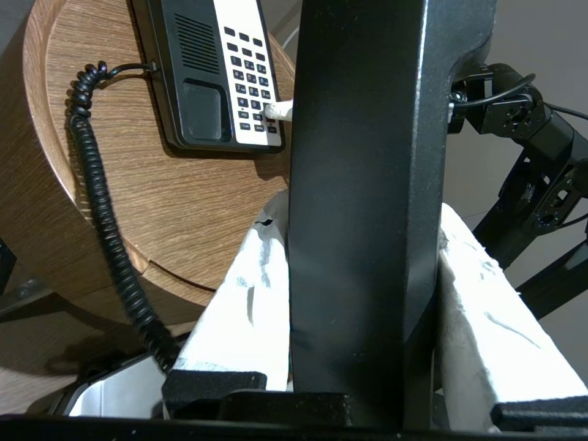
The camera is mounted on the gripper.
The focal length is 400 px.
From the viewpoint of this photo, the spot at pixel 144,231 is 35.1 centimetres away.
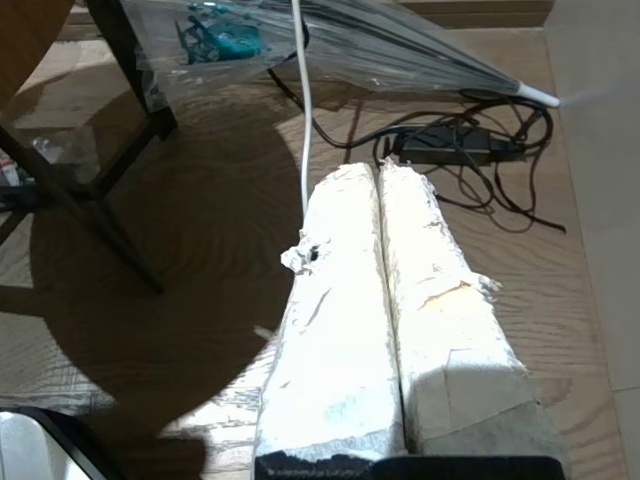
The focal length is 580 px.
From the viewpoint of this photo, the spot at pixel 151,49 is 64.5 centimetres away.
